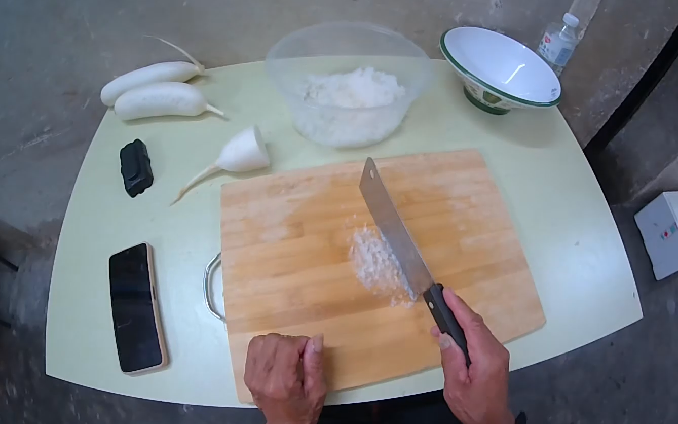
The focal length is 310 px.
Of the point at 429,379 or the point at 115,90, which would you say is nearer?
the point at 429,379

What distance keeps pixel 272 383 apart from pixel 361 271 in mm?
159

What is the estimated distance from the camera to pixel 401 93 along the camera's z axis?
462mm

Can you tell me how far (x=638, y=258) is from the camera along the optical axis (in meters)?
1.152

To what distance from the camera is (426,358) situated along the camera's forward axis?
30.2 cm

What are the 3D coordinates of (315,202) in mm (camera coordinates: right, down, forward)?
(-29, -12, 389)

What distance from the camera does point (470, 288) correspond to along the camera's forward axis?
13.23 inches

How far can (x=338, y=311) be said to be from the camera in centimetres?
32.4

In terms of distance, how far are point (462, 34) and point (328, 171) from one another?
0.407m

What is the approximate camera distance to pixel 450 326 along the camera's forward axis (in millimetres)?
249

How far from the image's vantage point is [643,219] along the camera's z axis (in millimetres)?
1137

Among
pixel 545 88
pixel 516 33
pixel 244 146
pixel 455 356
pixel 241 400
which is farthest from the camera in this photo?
pixel 516 33

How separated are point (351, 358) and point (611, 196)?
2055 millimetres

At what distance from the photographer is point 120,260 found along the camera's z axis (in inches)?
13.87

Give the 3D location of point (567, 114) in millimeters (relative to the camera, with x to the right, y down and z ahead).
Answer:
(603, -278, 642)

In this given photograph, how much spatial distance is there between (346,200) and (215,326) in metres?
0.222

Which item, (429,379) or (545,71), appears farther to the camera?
(545,71)

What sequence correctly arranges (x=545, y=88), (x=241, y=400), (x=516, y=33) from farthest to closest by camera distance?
(x=516, y=33)
(x=545, y=88)
(x=241, y=400)

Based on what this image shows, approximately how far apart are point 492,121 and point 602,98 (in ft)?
1.458

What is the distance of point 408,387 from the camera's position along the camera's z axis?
295 mm

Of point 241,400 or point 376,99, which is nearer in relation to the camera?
point 241,400

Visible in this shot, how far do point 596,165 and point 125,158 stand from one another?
92.66 inches

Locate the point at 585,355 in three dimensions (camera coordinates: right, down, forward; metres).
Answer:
(1.020, 0.593, 0.898)
